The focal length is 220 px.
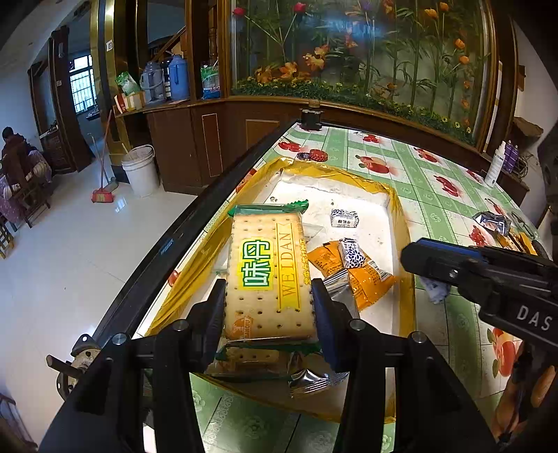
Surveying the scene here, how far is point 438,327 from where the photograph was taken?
0.152 metres

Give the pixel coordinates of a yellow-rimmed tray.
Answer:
[406,223]

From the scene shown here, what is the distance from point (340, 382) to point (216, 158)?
154.7 centimetres

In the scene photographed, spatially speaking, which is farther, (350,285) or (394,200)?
(394,200)

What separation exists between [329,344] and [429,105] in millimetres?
1554

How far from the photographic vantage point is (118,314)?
0.530ft

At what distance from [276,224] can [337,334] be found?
8.0 centimetres

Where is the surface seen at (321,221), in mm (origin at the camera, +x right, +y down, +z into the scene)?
(68, -9, 269)

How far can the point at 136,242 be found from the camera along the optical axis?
1258 mm

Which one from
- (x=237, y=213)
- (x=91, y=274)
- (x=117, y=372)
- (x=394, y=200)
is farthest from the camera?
(x=91, y=274)

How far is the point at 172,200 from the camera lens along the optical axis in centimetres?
160.0

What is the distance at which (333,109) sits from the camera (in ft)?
3.552

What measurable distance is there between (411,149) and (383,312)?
580mm

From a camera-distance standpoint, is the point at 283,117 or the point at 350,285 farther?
the point at 283,117

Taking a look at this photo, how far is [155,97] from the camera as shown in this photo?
46.96 inches

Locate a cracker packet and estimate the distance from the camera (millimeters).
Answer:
[267, 275], 113 millimeters

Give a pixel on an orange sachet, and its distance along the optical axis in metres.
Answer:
(363, 279), 0.185 metres

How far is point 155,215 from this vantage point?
1.468 m

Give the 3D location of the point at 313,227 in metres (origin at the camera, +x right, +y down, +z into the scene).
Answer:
(0.055, -0.001, 0.261)

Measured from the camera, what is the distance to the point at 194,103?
116.4 cm
